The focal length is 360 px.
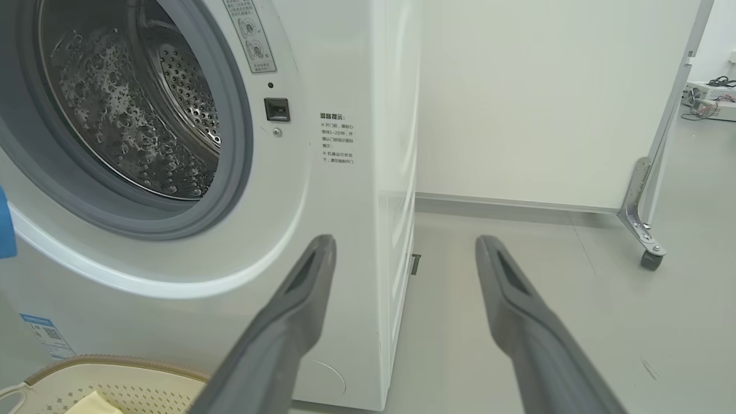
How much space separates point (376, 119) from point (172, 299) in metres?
0.351

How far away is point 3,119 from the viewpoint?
16.30 inches

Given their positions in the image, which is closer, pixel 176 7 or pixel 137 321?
pixel 176 7

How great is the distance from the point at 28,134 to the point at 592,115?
1.023 m

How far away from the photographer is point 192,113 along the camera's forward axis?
0.741 m

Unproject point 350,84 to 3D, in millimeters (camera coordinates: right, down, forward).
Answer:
(-14, -100, 304)

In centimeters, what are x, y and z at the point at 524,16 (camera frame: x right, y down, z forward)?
(33.6, -40.9, 77.7)

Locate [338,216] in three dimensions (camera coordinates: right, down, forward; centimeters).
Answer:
(-3.0, 1.0, 36.2)

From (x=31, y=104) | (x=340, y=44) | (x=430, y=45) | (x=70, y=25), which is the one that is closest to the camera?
(x=340, y=44)

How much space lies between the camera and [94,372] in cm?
47.0

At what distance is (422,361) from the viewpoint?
616 millimetres

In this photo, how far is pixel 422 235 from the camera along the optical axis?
991 millimetres

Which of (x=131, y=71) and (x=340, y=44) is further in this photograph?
(x=131, y=71)

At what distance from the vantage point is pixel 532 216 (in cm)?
106.4

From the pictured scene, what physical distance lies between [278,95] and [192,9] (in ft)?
0.304

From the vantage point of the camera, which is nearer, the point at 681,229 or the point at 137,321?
the point at 137,321

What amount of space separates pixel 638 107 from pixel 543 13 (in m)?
0.316

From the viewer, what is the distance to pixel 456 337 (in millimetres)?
665

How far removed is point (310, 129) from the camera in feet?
1.070

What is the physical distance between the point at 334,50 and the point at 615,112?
0.810m

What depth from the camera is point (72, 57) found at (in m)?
0.551

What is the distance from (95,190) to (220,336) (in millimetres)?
243

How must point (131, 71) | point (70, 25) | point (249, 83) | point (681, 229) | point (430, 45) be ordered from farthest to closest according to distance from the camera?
point (681, 229) → point (430, 45) → point (131, 71) → point (70, 25) → point (249, 83)
